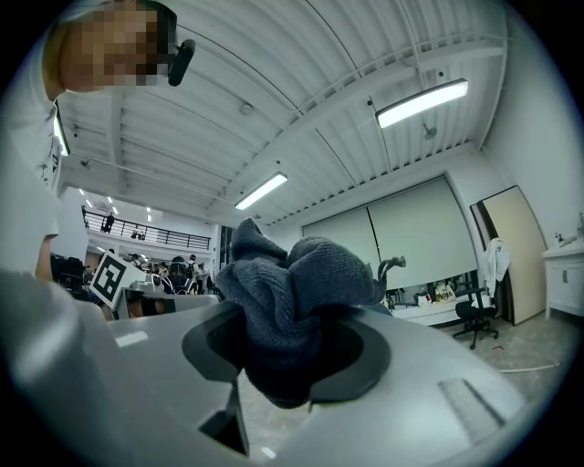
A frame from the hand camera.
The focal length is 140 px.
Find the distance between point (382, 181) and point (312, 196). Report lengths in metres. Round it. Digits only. 1.5
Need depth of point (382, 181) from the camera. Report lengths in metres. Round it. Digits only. 2.4
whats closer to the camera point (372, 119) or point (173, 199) point (372, 119)
